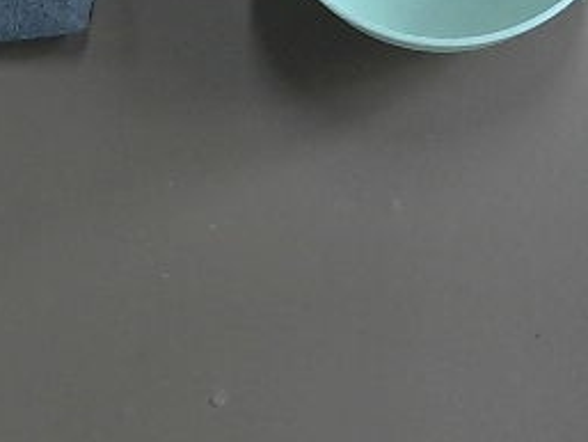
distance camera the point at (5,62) The depth is 444 mm.
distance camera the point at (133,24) The depth is 440 mm.
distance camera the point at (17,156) The depth is 438 mm.
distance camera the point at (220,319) The depth is 421 mm.
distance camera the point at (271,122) The depth is 428 mm.
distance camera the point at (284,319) The depth is 418 mm.
